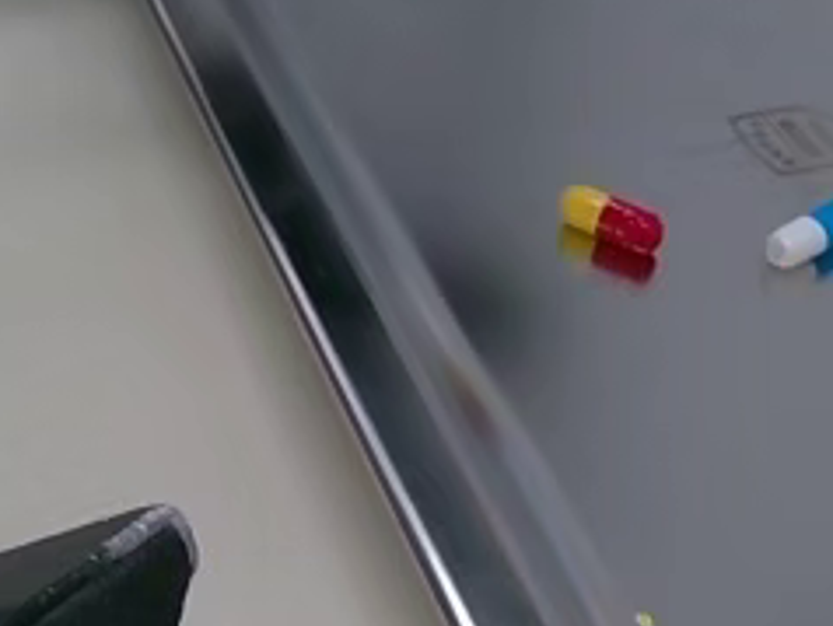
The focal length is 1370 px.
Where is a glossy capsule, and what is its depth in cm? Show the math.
Position in the image: (607, 218)
Endpoints: (560, 200), (658, 238)
Apparent size = √((658 - 560)² + (238 - 200)²) = 105 px
True size ≈ 1.8 cm
Distance from the camera = focal length × true size / apparent size = 1370 × 1.8 / 105 = 23.5 cm
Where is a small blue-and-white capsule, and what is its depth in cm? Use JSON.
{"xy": [831, 222], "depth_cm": 23.8}
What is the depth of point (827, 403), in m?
0.215
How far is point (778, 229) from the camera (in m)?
0.236
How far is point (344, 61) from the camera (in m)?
0.261
